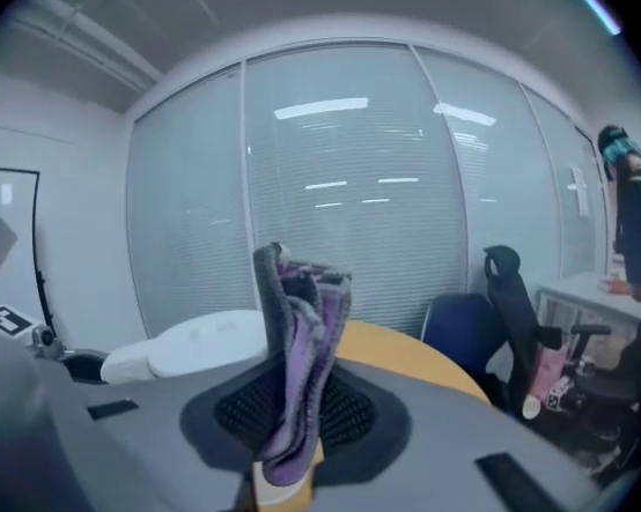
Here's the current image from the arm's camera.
[request] Distance of point (x=448, y=294) relative to point (x=181, y=249)?
A. 266.7 centimeters B. 149.3 centimeters
[reply] B
[request] please estimate depth for point (x=274, y=117)
A. 78.4 centimeters B. 247.2 centimeters C. 438.9 centimeters D. 139.2 centimeters
[reply] A
[request] Along the viewing direction, how far away is point (x=448, y=294)?
A. 78.1 centimeters B. 41.5 centimeters
[reply] A
[request] Camera-to-point (x=181, y=249) range?
A. 122.0 centimeters B. 85.4 centimeters
[reply] B
[request] Which has more distance from the camera: point (x=427, y=336) or point (x=182, y=154)?
A. point (x=182, y=154) B. point (x=427, y=336)
[reply] A
